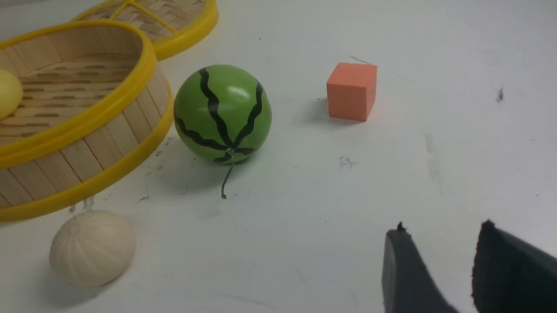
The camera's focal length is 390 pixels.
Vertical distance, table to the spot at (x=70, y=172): 30 millimetres
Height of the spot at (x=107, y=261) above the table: 25 millimetres
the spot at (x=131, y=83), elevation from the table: 66 millimetres
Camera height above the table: 226 millimetres
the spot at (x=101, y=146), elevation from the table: 38 millimetres
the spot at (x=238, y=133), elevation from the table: 42 millimetres
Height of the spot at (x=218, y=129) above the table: 50 millimetres
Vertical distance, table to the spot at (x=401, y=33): 0 millimetres
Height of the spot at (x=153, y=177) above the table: 0 millimetres
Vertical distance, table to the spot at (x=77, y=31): 61 millimetres
